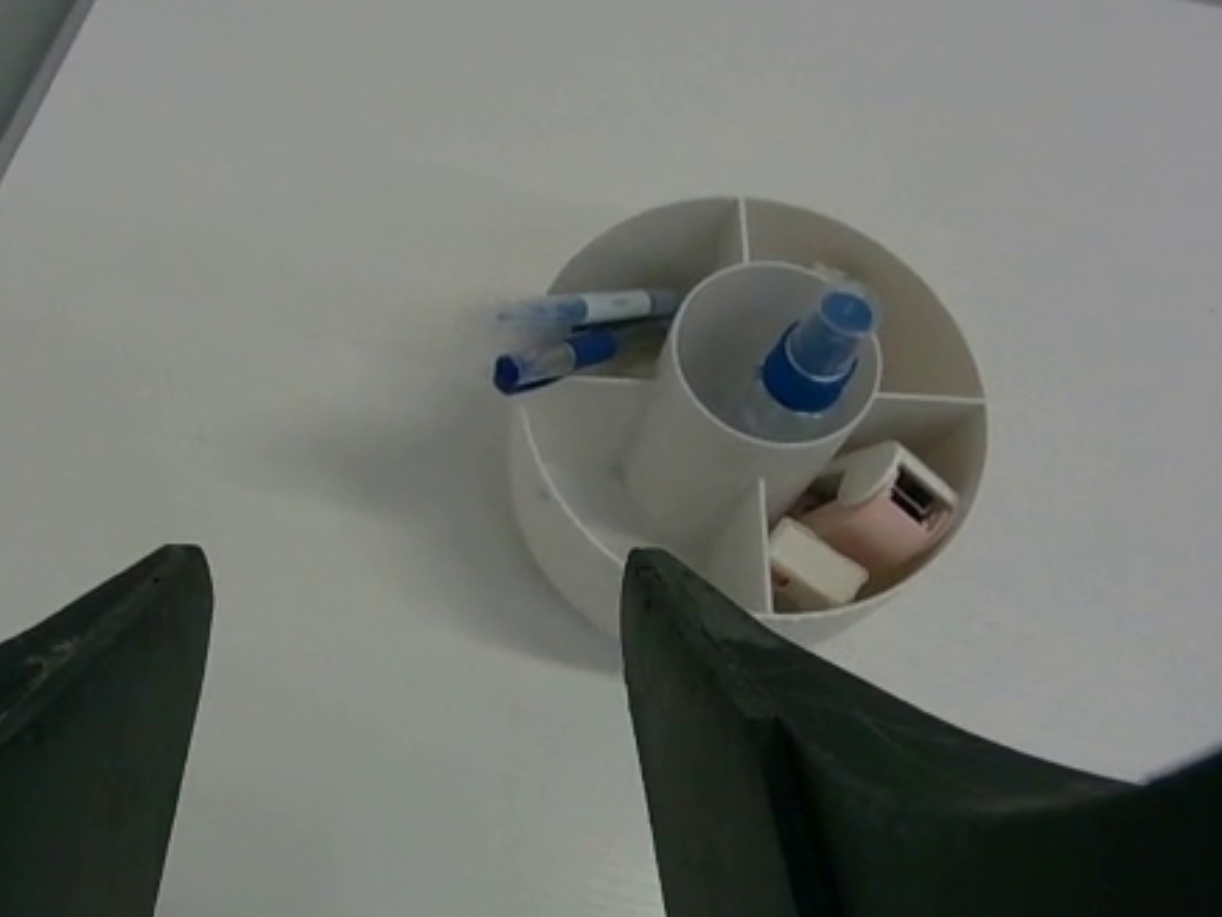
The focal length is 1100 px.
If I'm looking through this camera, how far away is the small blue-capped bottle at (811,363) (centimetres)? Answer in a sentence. The z-distance from the camera to the small blue-capped bottle at (811,363) is 29.5 cm.
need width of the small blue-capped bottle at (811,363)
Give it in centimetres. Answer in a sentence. The true width of the small blue-capped bottle at (811,363) is 2.2 cm.
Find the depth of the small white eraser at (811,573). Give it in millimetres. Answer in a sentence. From the lens, the small white eraser at (811,573) is about 326 mm away.
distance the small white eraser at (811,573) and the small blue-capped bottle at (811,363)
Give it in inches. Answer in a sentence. The segment joining the small white eraser at (811,573) and the small blue-capped bottle at (811,363) has a length of 2.7 in.
